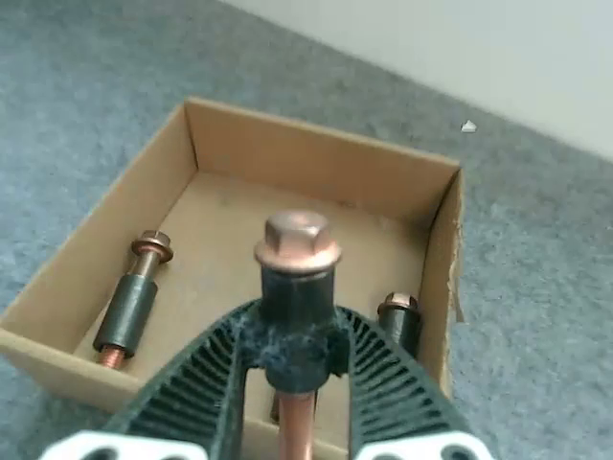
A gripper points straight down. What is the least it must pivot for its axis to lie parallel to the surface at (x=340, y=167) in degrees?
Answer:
0
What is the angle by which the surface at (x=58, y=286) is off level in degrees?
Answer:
89
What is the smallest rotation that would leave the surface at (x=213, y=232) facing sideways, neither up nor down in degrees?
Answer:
88
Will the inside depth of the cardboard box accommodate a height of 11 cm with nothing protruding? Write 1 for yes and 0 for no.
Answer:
0
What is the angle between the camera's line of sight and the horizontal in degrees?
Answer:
50
